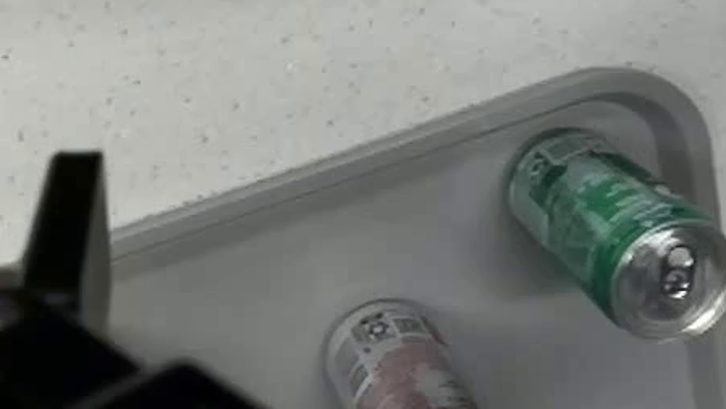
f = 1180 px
Input: The green can at 600,217 — how long is it (centimeters)? Format: JSON
Output: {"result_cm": 11}
Input: The green can at 600,217 width (centimeters)? Format: JSON
Output: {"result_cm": 5}
